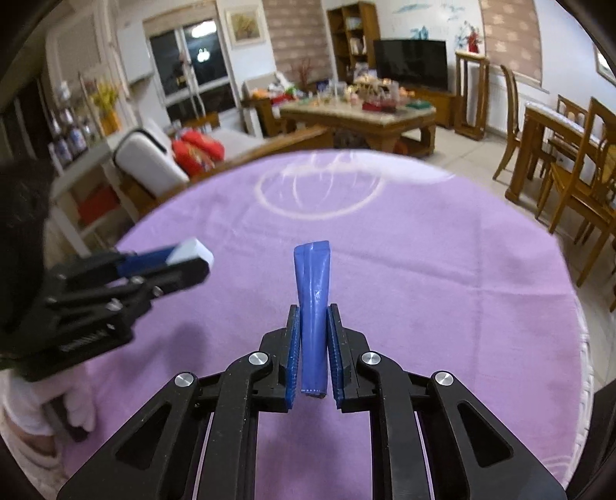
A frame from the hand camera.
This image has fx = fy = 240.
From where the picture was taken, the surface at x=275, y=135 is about 107.6 in away.
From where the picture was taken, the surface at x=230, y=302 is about 7.6 in away.
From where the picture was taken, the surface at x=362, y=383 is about 2.8 in away.
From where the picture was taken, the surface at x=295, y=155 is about 14.1 in away.
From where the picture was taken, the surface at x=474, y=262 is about 6.8 in away.
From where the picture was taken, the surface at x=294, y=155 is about 14.1 in away.
